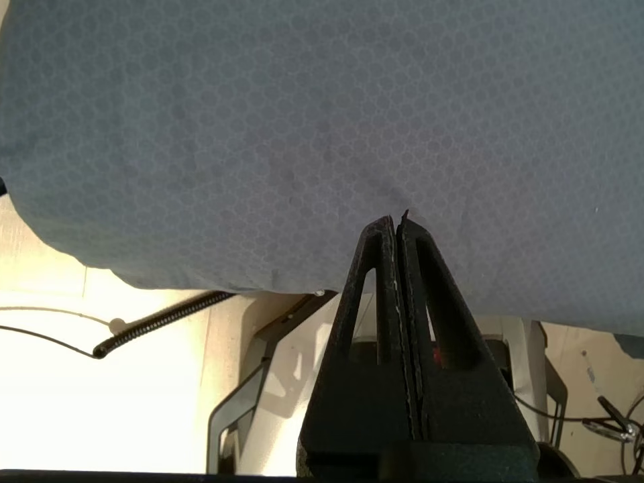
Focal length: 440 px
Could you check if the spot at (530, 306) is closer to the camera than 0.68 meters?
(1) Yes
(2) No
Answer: 1
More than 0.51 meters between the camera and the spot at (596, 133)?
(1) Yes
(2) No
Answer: 2
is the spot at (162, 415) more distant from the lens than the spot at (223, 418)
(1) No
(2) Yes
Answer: 2
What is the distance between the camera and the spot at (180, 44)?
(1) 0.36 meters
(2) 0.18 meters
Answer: 2
